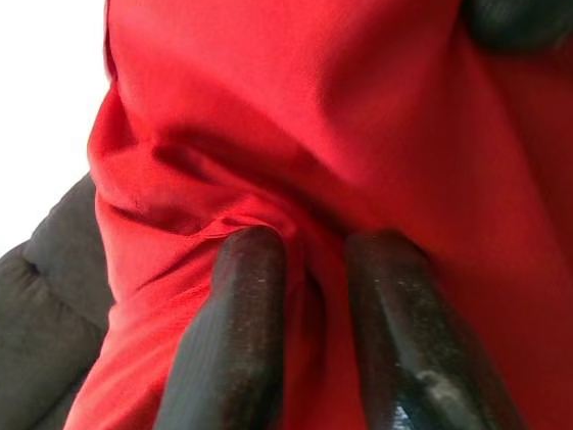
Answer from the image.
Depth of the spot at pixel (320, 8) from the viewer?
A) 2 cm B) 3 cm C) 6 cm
C
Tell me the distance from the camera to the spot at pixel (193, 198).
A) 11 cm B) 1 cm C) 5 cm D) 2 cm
A
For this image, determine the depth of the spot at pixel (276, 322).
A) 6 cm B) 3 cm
A
